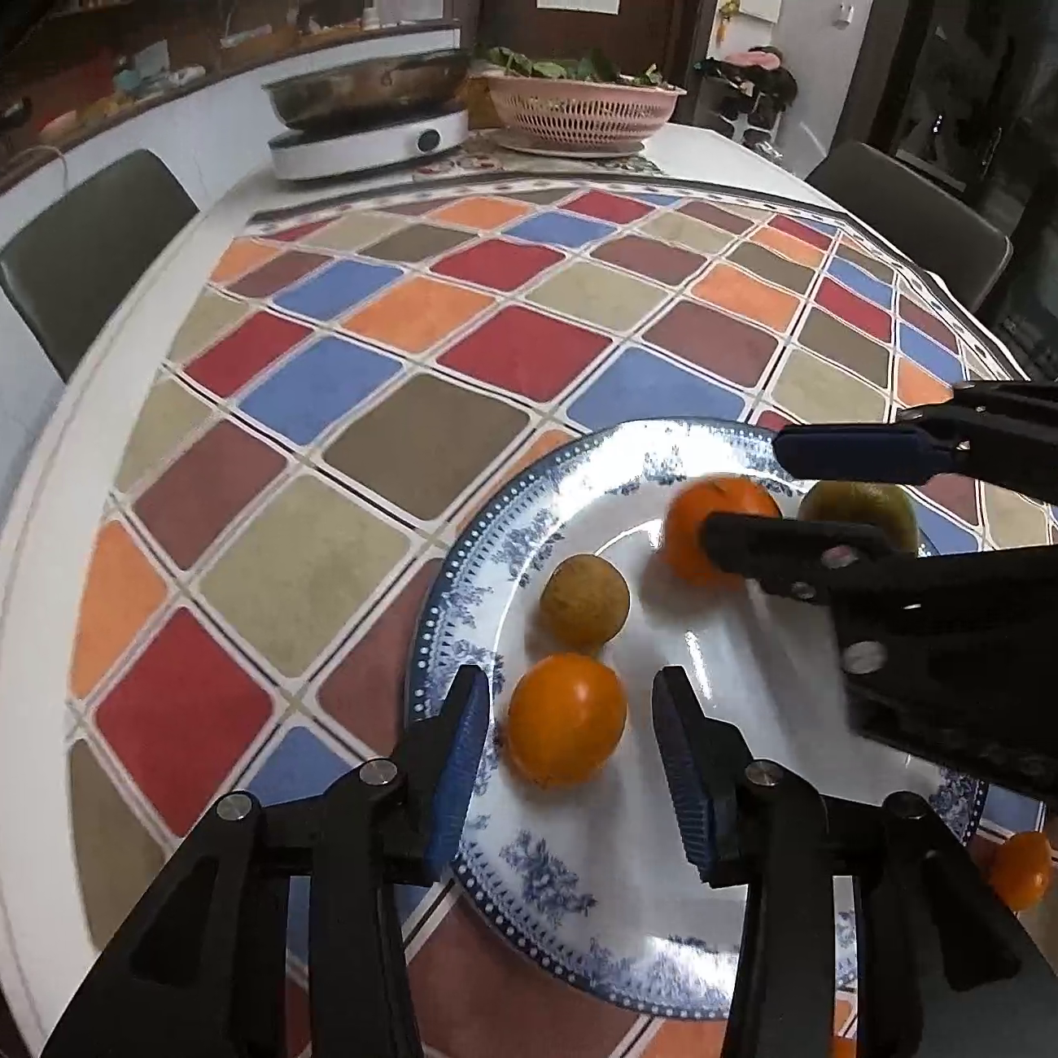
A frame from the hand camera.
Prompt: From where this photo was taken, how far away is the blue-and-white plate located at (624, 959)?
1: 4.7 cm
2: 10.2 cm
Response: 2

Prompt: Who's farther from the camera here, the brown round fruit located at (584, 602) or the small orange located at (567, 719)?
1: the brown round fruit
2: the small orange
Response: 1

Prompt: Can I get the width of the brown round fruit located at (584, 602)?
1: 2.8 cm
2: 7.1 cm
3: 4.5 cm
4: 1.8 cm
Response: 1

